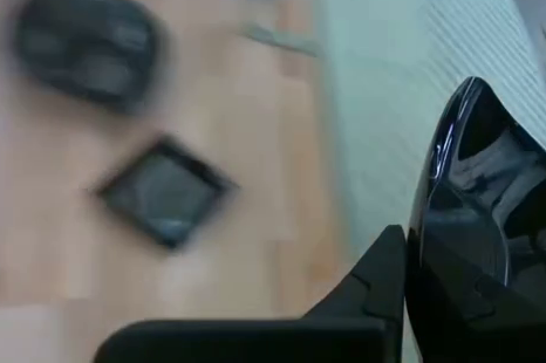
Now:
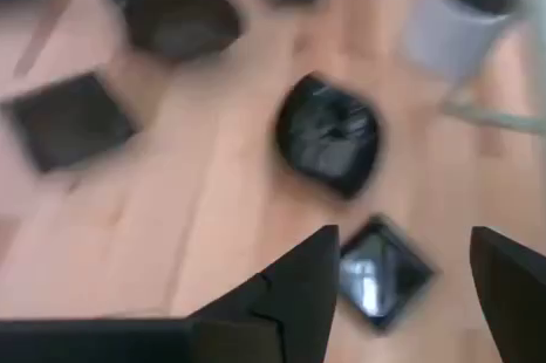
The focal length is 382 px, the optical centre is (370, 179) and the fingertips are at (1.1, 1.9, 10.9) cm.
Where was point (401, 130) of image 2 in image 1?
[191, 45]
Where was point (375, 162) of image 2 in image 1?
[155, 75]
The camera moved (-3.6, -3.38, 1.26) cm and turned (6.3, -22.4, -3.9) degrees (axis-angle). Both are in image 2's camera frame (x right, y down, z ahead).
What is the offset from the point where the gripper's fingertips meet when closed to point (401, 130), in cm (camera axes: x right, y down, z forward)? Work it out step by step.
In image 1: (191, 45)
Lens distortion: small
With the camera's turn undone = (191, 45) rotated by (-6.3, 22.4, 3.9) degrees = (361, 95)
Disparity in x = 361 - 401 = -40 px
Pixels from centre = 361 - 370 = -9 px
Depth = (focal length * move right - pixels from centre * move ahead) / disparity = (382 * (-3.6) - (-9) * 1.26) / (-40) = (-1375.2 - (-11.34)) / (-40) = -1363.86 / (-40) = 34.1 cm
Right of the camera = (x - centre x) * depth / focal length = (401 - 370) * 34.1 / 382 = 2.8 cm
Down from the camera = (y - centre y) * depth / focal length = (130 - 179) * 34.1 / 382 = -4.4 cm
From the fingertips = (right, down, depth) - fingertips = (2.8, -4.4, 34.1) - (1.1, 1.9, 10.9) = (1.7, -6.3, 23.2) cm
Between the fingers? no
